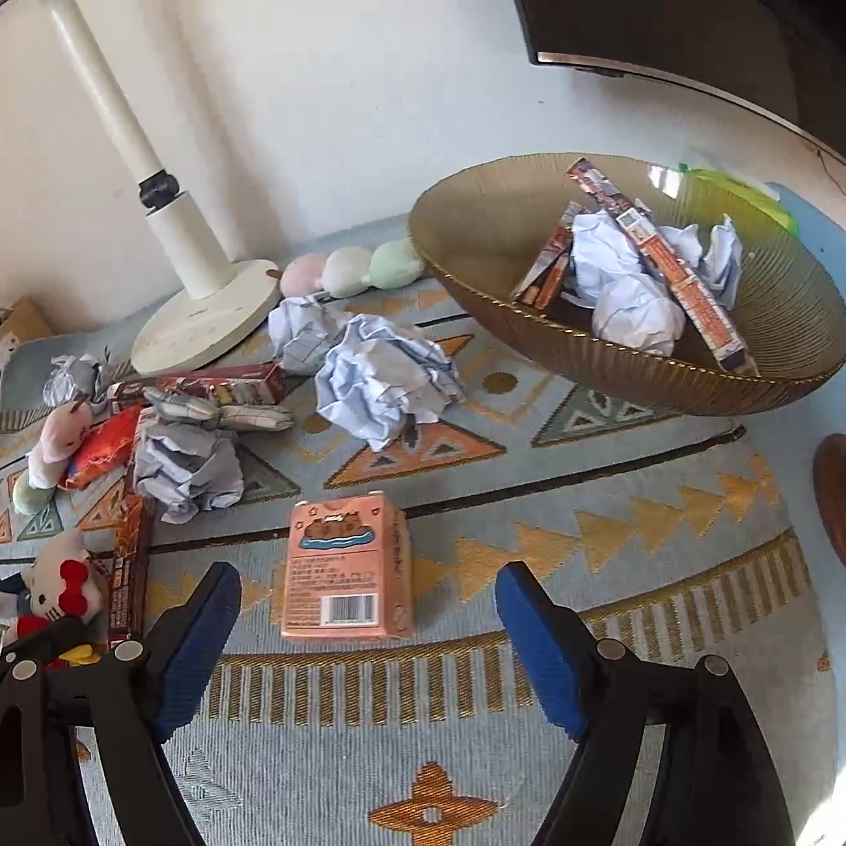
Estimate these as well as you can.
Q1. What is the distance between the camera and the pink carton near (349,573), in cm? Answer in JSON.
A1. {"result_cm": 13.8}

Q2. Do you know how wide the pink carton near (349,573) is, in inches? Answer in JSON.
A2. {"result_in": 1.9}

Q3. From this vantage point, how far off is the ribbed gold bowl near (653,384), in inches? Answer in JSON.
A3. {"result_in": 4.2}

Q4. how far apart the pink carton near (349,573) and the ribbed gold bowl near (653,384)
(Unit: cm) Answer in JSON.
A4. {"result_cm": 12.5}

